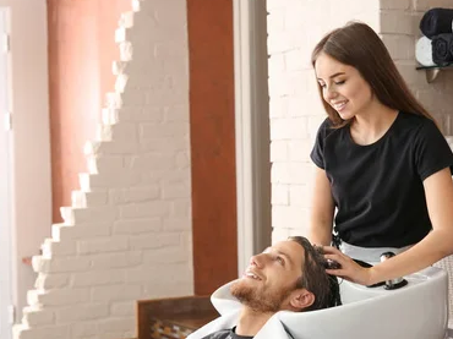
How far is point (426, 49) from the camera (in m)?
2.775
